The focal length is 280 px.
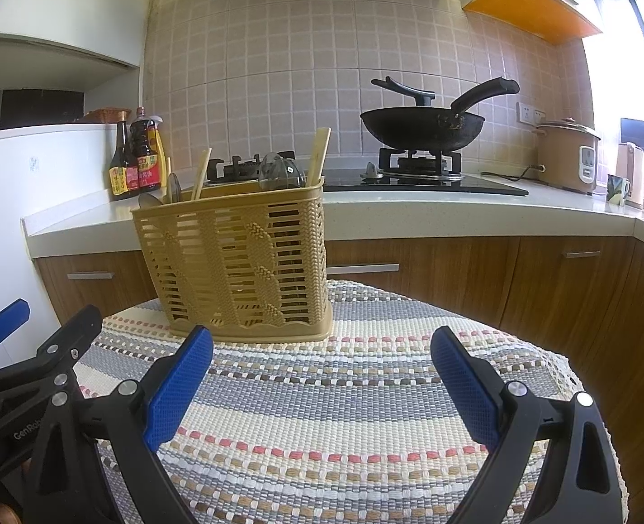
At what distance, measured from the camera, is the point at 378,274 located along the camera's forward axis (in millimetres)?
386

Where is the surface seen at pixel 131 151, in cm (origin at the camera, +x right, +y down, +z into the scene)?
(-60.0, -34.5, 67.5)

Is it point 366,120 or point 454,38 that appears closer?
point 366,120

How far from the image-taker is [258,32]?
69.3cm

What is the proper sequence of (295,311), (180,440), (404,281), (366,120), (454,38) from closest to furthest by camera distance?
(180,440), (295,311), (404,281), (366,120), (454,38)

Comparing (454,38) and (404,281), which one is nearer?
(404,281)

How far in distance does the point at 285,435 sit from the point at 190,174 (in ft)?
3.108

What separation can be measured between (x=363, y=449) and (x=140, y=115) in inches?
39.58

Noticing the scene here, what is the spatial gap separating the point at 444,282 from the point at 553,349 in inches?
16.58

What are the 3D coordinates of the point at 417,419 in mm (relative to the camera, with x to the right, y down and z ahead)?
(68, 113, 169)

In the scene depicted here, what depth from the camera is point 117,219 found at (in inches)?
13.94

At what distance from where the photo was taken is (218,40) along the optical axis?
0.695m

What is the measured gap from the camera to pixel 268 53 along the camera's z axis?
728 millimetres

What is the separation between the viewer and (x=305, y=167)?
2.853ft

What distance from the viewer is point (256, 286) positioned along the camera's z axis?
23.9 cm

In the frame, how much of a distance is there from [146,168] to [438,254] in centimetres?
84.3

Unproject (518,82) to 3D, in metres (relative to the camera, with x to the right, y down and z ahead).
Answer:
(0.783, -0.709, 0.726)

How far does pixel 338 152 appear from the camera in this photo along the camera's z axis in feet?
2.850

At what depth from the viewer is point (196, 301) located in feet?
0.825

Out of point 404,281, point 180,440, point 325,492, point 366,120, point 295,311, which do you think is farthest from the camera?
point 366,120

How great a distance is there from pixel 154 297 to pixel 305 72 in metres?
0.800

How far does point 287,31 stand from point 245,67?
0.193 meters

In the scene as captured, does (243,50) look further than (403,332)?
Yes
